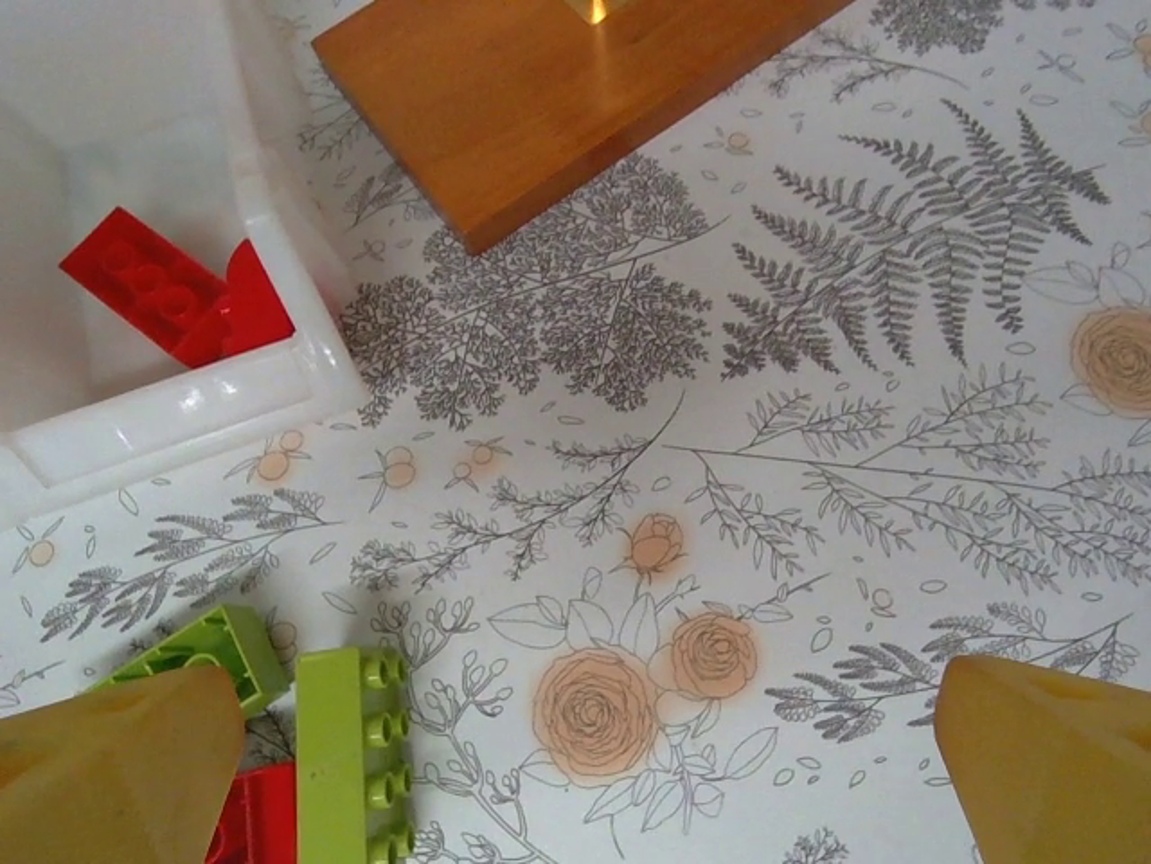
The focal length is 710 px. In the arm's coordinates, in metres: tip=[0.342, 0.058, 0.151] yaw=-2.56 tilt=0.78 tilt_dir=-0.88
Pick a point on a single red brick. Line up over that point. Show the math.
Single red brick: at (261, 819)
Where the gripper would land: (635, 687)
Gap right in the image: about -0.108 m
Gap up in the image: about -0.035 m
Image right, in the arm's axes = (cos(yaw), sin(yaw)) = (cos(-2.56), sin(-2.56)) = (-0.836, -0.549)
Image up, in the arm's axes = (-sin(yaw), cos(yaw)) = (0.549, -0.836)
Move = gap right * image right + gap up * image up = -0.108 * (-0.836, -0.549) + (-0.035) * (0.549, -0.836) = (0.071, 0.089) m
Target = tip + move = (0.342, 0.058) + (0.071, 0.089) = (0.413, 0.147) m
Length of the move = sqrt(0.071^2 + 0.089^2) = 0.114 m
Lined up already (within 0.02 m)? 0.114 >= 0.02, so no
